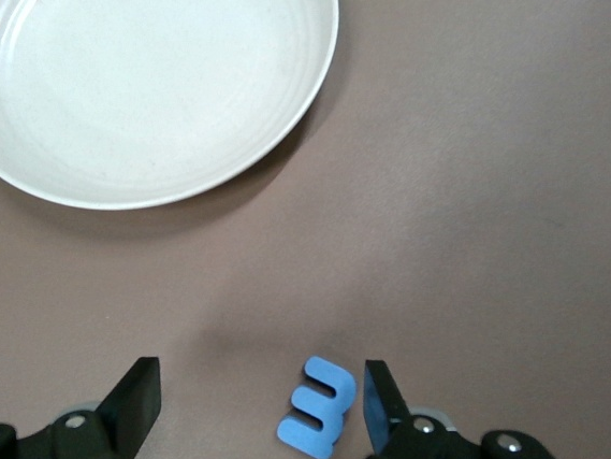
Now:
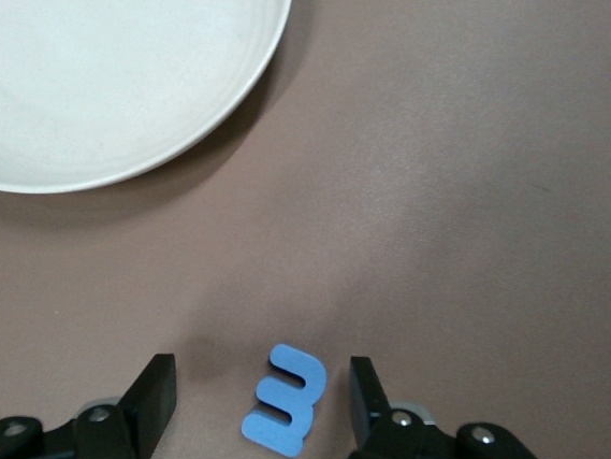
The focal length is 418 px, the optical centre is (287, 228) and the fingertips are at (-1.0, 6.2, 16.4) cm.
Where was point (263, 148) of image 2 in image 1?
[302, 175]
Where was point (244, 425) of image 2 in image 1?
[279, 429]
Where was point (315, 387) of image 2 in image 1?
[345, 397]
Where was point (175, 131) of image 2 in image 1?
[222, 156]
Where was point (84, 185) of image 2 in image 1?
[136, 204]
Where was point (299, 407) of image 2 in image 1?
[330, 415]
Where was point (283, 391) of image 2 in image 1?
[316, 399]
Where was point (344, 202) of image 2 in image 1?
[362, 219]
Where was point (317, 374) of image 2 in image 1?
[347, 385]
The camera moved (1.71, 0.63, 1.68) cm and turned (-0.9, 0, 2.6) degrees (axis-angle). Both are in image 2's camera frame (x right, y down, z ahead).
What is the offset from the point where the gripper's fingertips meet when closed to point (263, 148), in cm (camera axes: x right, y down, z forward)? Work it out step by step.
In image 1: (302, 175)
Lens distortion: small
Without the rotation = (302, 175) rotated by (0.9, 0, -2.6) degrees = (299, 168)
Disparity in x = 299 - 263 = 36 px
Pixels from centre = 299 - 287 = 12 px
Depth = (focal length × move right - pixels from centre × move ahead) / disparity = (418 × 1.71 - 12 × 1.68) / 36 = (714.78 - 20.16) / 36 = 694.62 / 36 = 19.3 cm
Right of the camera = (x - centre x) × depth / focal length = (263 - 287) × 19.3 / 418 = -1.1 cm
Down from the camera = (y - centre y) × depth / focal length = (148 - 228) × 19.3 / 418 = -3.7 cm
From the fingertips = (right, down, depth) - fingertips = (-1.1, -3.7, 19.3) - (-1.0, 6.2, 16.4) = (-0.1, -9.9, 2.9) cm
Between the fingers? no
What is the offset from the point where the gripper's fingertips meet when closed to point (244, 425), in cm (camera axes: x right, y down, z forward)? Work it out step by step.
In image 1: (279, 429)
Lens distortion: small
Without the rotation = (279, 429) rotated by (0.9, 0, -2.6) degrees = (288, 421)
Disparity in x = 288 - 244 = 44 px
Pixels from centre = 288 - 287 = 1 px
Depth = (focal length × move right - pixels from centre × move ahead) / disparity = (418 × 1.71 - 1 × 1.68) / 44 = (714.78 - 1.68) / 44 = 713.1 / 44 = 16.2 cm
Right of the camera = (x - centre x) × depth / focal length = (244 - 287) × 16.2 / 418 = -1.7 cm
Down from the camera = (y - centre y) × depth / focal length = (425 - 228) × 16.2 / 418 = 7.6 cm
From the fingertips = (right, down, depth) - fingertips = (-1.7, 7.6, 16.2) - (-1.0, 6.2, 16.4) = (-0.7, 1.4, -0.2) cm
Between the fingers? maybe
